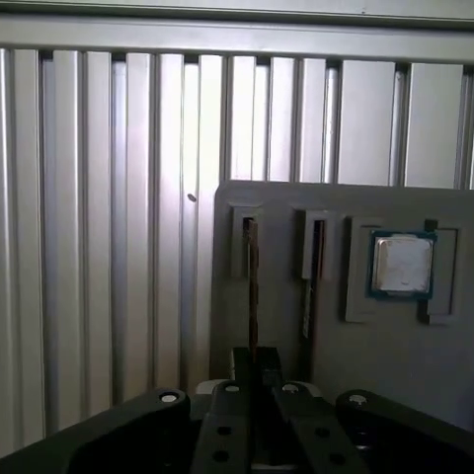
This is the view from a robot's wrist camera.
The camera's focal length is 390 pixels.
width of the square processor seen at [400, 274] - 3 centimetres.
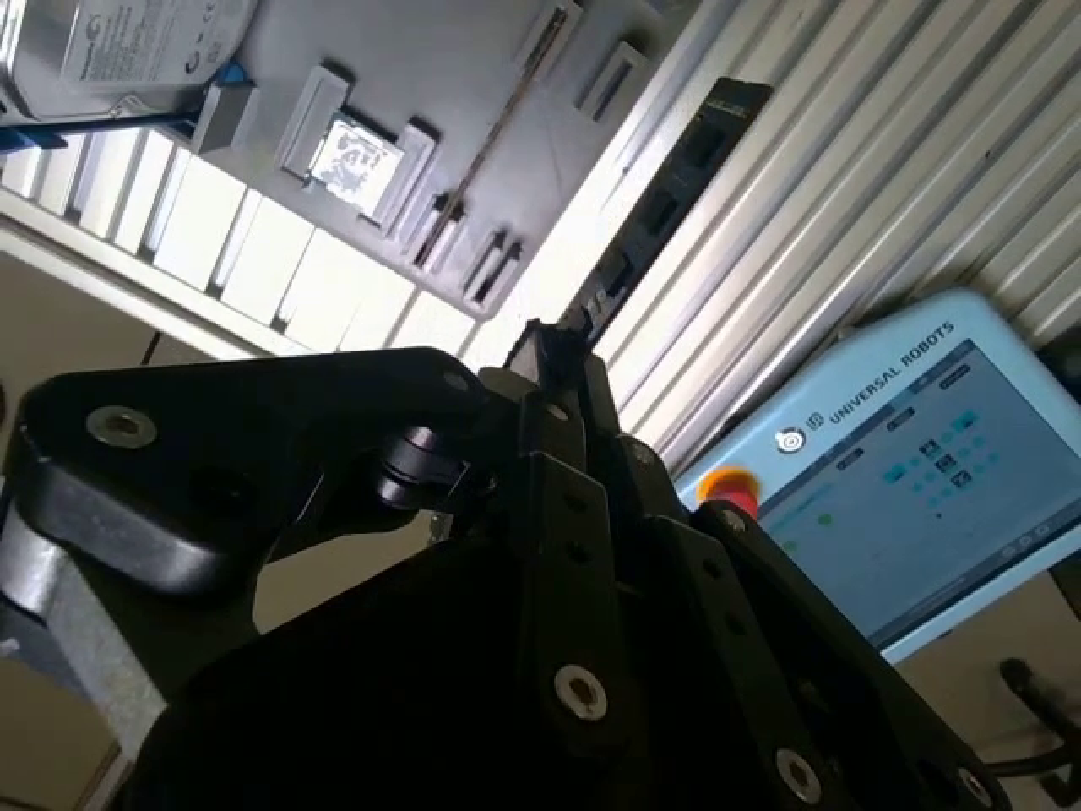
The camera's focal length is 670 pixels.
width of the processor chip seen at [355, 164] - 4 centimetres.
